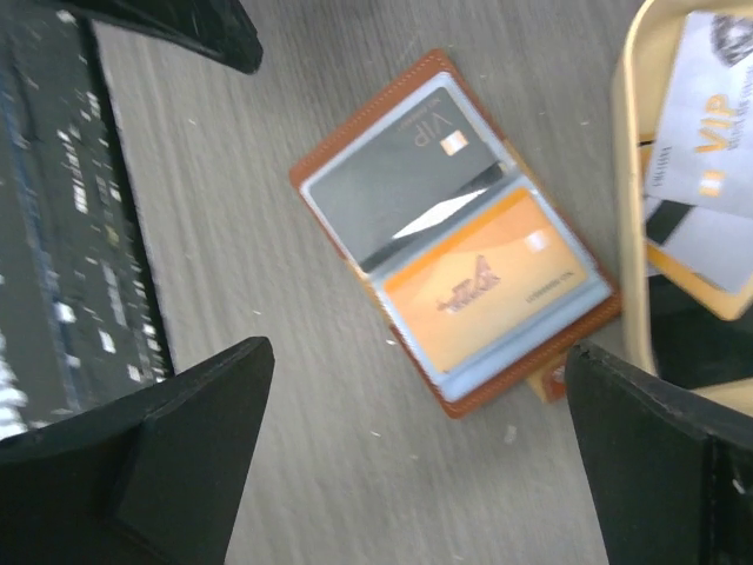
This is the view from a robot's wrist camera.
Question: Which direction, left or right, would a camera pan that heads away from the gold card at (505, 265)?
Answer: left

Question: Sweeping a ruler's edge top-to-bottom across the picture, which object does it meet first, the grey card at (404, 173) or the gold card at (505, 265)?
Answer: the grey card

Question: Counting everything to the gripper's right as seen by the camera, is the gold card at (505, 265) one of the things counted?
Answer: yes

